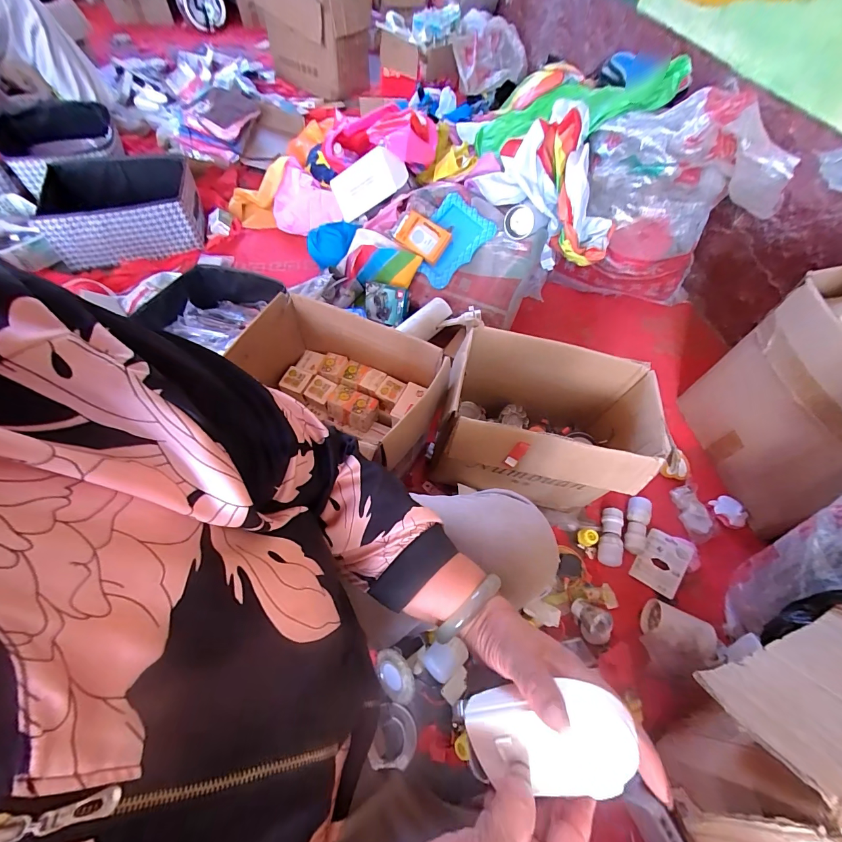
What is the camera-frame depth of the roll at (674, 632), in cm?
73.4
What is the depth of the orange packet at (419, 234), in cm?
101.8
